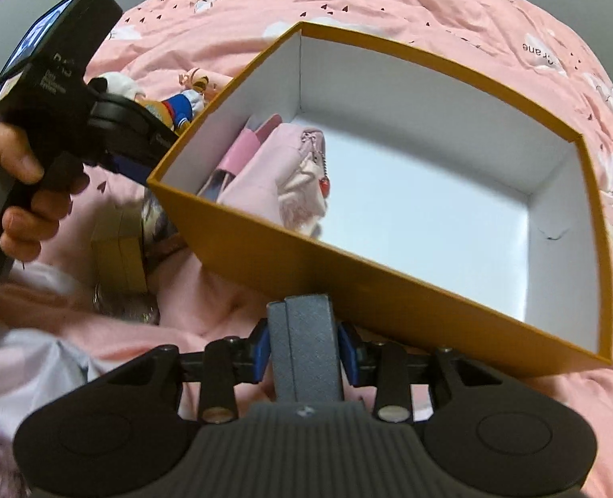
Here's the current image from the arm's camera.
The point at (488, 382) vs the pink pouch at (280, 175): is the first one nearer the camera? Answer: yep
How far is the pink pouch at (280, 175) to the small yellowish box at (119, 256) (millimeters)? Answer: Just about 143 mm.
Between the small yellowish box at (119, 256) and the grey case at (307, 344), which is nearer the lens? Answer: The grey case, it seems.
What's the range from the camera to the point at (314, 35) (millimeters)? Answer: The camera is 229 mm from the point at (314, 35).
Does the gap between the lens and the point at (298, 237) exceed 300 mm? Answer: nope
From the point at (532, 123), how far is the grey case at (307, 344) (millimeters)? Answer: Estimated: 281 mm.
